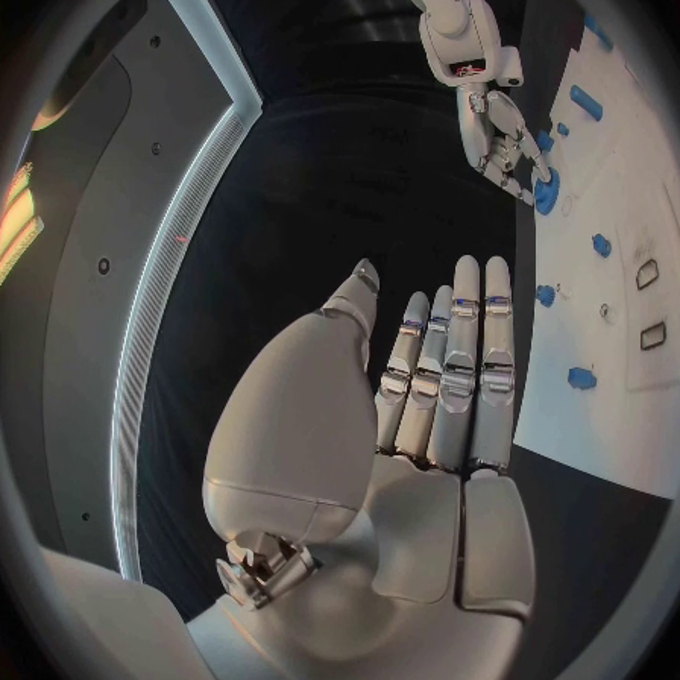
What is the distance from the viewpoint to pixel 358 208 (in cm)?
72.8

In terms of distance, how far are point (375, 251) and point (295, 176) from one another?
21.08 inches

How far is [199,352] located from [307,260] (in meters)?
0.61

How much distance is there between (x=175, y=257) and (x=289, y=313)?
91.3 cm

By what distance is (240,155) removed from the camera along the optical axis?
3.389 feet

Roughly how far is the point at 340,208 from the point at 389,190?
0.669 feet

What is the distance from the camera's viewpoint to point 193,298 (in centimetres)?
90.1

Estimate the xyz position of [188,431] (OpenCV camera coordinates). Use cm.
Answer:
(-72.1, 35.3, 78.8)

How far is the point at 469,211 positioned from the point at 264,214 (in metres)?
0.88

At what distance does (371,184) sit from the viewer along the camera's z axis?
73.5 cm

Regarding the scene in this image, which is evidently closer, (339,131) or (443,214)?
(443,214)

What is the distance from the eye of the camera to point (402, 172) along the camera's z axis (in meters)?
0.71

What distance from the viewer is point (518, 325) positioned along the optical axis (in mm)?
261

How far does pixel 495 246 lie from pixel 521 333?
0.48m

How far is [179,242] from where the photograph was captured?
3.196 ft

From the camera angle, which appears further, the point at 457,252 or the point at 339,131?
the point at 339,131

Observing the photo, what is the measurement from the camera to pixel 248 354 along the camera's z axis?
0.75m

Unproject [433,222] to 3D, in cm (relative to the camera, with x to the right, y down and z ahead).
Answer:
(33.6, -34.1, 64.3)

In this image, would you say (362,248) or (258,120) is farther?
(258,120)

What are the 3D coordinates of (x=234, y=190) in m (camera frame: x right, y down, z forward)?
(-0.613, -0.676, 0.961)

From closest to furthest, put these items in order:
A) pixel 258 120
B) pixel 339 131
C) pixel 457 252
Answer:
1. pixel 457 252
2. pixel 339 131
3. pixel 258 120

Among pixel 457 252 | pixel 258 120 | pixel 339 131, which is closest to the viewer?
pixel 457 252

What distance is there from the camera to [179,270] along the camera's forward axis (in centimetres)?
98.8
